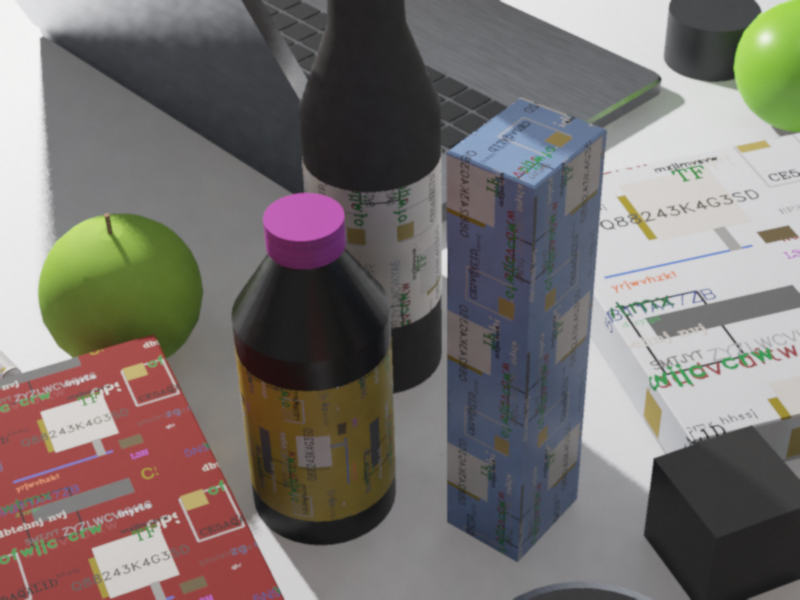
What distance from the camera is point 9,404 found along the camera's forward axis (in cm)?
61.3

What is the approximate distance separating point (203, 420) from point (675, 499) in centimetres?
22.2

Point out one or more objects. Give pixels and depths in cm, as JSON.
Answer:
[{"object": "box", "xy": [519, 320], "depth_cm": 52.2}]

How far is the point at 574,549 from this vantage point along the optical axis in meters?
0.607

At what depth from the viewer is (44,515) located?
56.4 cm

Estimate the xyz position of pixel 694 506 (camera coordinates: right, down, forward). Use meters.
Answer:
(0.113, 0.079, 0.562)

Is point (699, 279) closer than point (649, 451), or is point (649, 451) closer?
point (649, 451)

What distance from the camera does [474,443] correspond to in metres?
0.577

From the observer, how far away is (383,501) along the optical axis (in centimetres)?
61.5

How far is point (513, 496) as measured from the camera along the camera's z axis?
57.9 cm

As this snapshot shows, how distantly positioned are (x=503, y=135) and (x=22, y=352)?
31.0 centimetres

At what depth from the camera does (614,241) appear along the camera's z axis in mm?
721

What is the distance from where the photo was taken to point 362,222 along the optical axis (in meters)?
0.619

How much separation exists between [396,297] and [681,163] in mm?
209

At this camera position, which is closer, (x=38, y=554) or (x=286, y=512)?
(x=38, y=554)

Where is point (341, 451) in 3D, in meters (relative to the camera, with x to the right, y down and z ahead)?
(-0.023, 0.060, 0.579)

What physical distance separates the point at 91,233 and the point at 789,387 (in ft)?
1.046

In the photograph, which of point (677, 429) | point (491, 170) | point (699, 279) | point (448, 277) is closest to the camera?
point (491, 170)
